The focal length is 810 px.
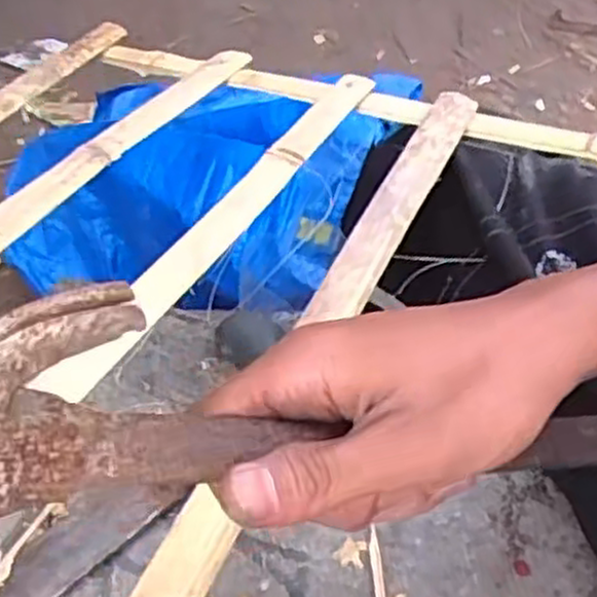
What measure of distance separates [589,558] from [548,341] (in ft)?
0.80

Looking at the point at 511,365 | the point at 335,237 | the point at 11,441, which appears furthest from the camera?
the point at 335,237

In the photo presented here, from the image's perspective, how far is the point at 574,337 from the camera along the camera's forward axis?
0.913 ft

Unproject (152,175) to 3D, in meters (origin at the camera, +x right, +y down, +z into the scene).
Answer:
(-0.135, -0.114, 0.746)

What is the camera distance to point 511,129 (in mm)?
577

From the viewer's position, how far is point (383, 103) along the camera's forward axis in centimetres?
59.9

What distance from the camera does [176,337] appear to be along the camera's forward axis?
0.55 m

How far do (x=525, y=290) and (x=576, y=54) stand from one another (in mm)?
1112

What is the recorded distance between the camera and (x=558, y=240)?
505mm

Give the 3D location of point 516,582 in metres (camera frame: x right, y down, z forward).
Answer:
(0.120, 0.156, 0.452)

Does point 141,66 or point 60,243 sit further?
point 60,243

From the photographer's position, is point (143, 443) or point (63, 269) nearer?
point (143, 443)

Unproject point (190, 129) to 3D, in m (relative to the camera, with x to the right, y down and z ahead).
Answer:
(-0.096, -0.150, 0.718)

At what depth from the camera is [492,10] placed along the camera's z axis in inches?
51.69

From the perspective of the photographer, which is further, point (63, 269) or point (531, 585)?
point (63, 269)

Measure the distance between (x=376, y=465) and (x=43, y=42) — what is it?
116.1 cm

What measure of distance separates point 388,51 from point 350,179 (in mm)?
718

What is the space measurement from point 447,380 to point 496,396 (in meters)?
0.02

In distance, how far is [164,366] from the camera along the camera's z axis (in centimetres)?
53.6

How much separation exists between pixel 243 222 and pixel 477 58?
88.3cm

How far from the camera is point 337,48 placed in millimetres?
1312

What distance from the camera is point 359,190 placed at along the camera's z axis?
26.50 inches

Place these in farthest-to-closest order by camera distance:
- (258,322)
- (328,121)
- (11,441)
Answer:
(328,121), (258,322), (11,441)
